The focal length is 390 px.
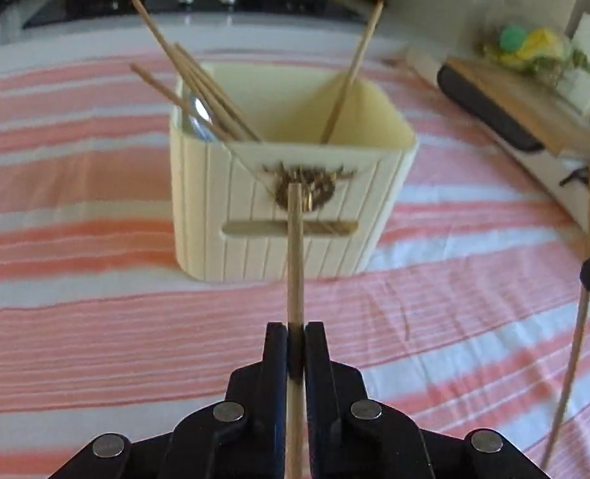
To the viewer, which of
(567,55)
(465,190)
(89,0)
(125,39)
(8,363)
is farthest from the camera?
(567,55)

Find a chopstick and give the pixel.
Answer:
(294, 252)

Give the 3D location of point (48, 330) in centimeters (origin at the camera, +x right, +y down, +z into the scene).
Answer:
(-17.6, 6.6, 23.2)

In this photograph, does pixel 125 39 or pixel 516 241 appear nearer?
pixel 516 241

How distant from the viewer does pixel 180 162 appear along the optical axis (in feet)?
0.74

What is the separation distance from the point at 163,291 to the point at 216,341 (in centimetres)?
5.7

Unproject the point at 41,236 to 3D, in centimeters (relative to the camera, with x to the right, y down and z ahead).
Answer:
(-21.8, -0.2, 28.5)

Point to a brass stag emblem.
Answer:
[311, 188]

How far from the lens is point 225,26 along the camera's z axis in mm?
600

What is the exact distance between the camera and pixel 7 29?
52.3cm

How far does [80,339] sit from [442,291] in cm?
29.8

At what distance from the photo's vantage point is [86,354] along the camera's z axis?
22.9cm

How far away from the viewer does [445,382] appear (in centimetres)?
26.6

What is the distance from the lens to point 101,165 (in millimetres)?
362

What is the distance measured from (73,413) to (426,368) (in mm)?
251

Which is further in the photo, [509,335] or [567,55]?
[567,55]

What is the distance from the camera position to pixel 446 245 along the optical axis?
0.37 meters

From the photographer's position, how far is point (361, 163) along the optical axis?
23.7 centimetres

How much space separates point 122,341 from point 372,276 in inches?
8.16
